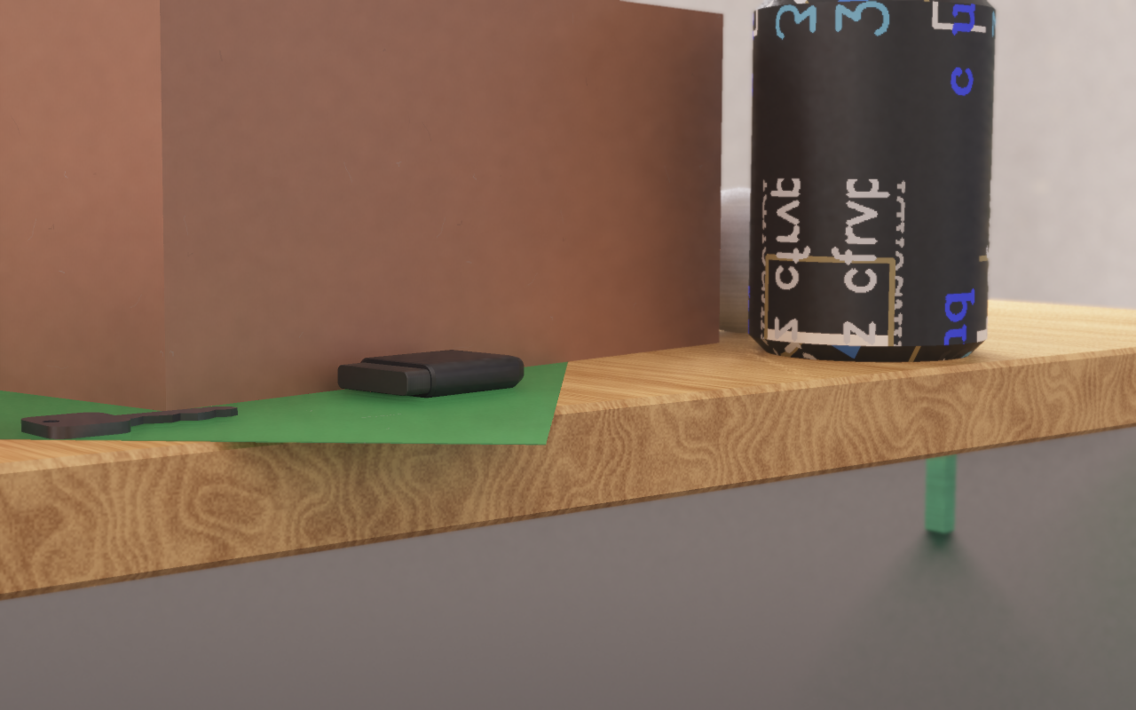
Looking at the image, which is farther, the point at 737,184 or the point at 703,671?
the point at 737,184

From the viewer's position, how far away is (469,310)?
573 millimetres

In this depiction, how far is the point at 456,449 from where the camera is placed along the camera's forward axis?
1.556ft

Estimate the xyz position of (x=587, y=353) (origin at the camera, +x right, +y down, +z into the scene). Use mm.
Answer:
(7, 0, 622)

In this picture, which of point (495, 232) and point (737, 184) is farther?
point (737, 184)

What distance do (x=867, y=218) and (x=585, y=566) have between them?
2.841 m

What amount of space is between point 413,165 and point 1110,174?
5.162 m

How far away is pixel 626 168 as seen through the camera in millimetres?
632

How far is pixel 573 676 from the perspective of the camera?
2.669 metres

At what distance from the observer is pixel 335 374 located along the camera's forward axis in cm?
52.9

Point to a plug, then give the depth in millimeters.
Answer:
(432, 374), 509 millimeters

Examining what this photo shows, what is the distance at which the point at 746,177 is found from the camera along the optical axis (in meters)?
4.635

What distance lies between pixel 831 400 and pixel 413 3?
174mm

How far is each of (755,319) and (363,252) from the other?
0.544ft

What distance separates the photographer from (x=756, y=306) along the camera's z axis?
25.27 inches

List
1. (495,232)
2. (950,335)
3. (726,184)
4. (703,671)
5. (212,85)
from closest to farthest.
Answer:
(212,85) → (495,232) → (950,335) → (703,671) → (726,184)

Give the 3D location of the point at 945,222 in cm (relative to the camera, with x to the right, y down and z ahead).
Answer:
(12.5, -4.4, 61.4)

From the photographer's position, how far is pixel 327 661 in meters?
2.743
